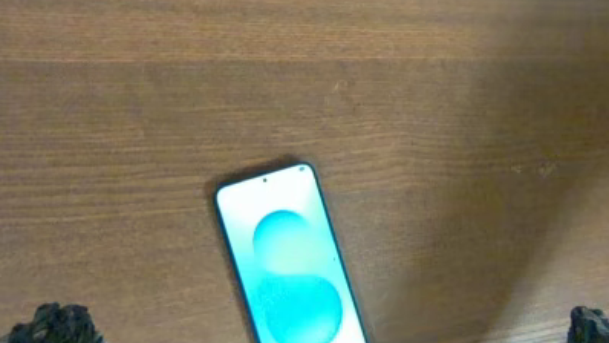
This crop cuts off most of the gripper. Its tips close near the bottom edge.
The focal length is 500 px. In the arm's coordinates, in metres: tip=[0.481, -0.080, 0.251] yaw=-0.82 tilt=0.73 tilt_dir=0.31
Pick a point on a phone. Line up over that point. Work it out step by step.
Phone: pixel (306, 323)
Going straight down, the gripper lands at: (200, 280)
Error right in the image ≈ 0.073 m
Error up in the image ≈ -0.030 m
Image right, in the arm's axes = (cos(yaw), sin(yaw)) = (cos(-0.82), sin(-0.82)) = (0.682, -0.731)
Image up, in the arm's axes = (-sin(yaw), cos(yaw)) = (0.731, 0.682)
Move = error right × image right + error up × image up = 0.073 × (0.682, -0.731) + (-0.030) × (0.731, 0.682) = (0.028, -0.074) m
New position = tip + move = (0.481, -0.080) + (0.028, -0.074) = (0.509, -0.154) m
Distance to move = √(0.028² + (-0.074)²) = 0.079 m
Lined up before moving (within 0.02 m)? 0.079 ≥ 0.02, so no
